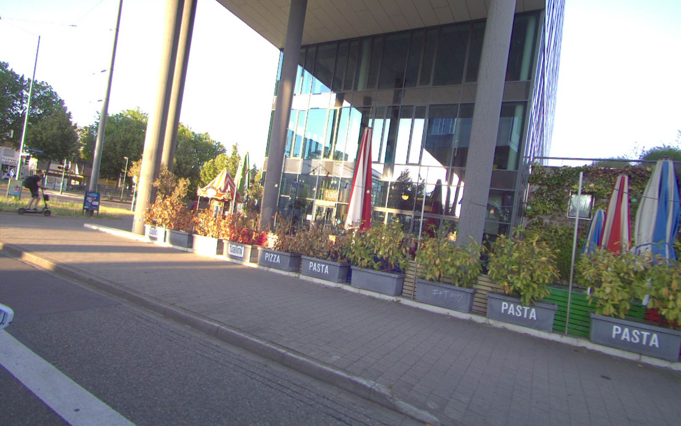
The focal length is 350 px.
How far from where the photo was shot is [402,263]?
22.1 ft

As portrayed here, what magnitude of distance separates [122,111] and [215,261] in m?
77.7

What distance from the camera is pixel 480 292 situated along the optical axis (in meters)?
6.48

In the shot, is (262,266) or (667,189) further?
(262,266)

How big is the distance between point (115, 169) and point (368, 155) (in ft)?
204

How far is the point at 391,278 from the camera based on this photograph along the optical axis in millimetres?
6790

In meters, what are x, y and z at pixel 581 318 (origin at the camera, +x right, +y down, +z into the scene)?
(3.87, 1.48, 5.66)

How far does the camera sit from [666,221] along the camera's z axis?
6202 millimetres

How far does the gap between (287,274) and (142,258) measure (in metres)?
3.18

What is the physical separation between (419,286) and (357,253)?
4.56 ft

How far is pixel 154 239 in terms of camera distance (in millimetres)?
10737

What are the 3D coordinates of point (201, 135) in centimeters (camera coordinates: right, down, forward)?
(-3058, -1811, 7599)

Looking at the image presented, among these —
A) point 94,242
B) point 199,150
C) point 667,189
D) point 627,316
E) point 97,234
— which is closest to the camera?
point 627,316

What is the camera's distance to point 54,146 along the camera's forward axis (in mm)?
49410

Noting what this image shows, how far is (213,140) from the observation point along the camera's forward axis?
7502 centimetres

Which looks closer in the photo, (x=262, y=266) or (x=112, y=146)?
(x=262, y=266)

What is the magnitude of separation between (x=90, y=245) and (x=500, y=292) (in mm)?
9393

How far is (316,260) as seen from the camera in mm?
7657

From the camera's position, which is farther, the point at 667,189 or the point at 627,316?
the point at 667,189

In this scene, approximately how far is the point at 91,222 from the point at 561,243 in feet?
70.8

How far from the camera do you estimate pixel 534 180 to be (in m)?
17.8

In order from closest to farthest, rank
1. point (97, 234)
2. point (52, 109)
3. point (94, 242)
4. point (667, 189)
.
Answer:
point (667, 189), point (94, 242), point (97, 234), point (52, 109)

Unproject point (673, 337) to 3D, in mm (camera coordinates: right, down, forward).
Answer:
(4451, 1489, 4705)
